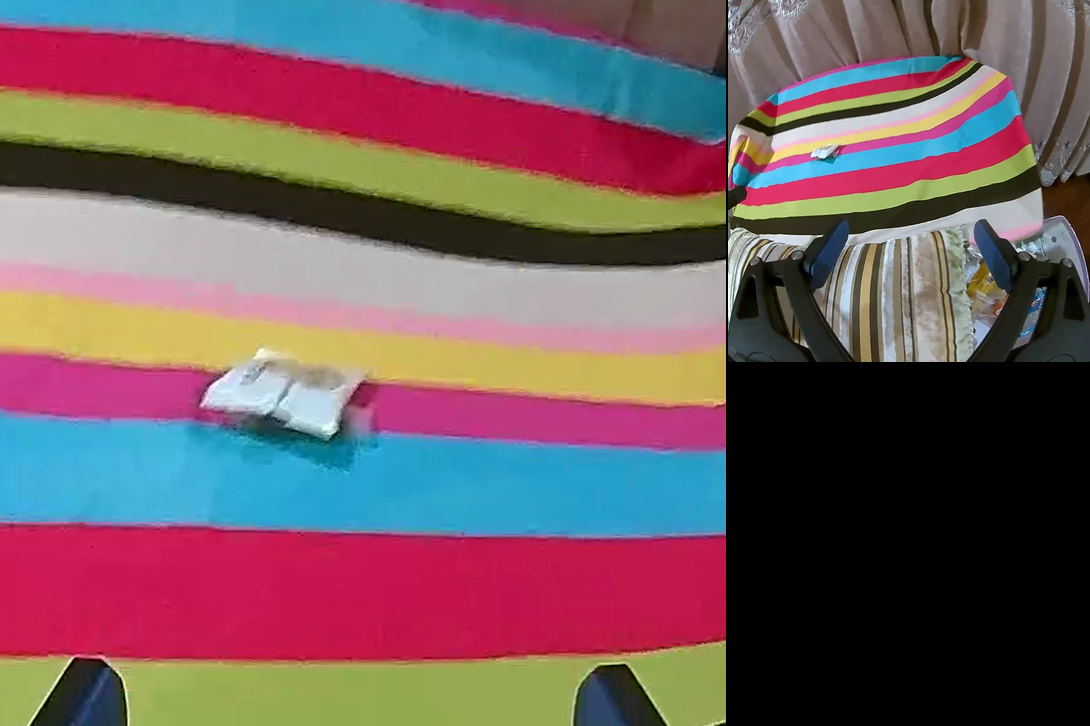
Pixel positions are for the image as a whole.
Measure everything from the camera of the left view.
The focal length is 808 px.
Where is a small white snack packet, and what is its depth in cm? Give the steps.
Location: (287, 393)
Edge pixels: (220, 377), (346, 407)
Span in pixels = √((346 − 220)² + (407 − 377)²) = 130 px
Real span ≈ 6.2 cm
Depth = focal length × real span / span in pixels = 808 × 6.2 / 130 = 38.5 cm
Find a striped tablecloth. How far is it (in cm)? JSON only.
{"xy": [229, 580], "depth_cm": 32.3}
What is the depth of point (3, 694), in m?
0.262
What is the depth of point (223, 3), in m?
0.527
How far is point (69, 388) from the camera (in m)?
0.377
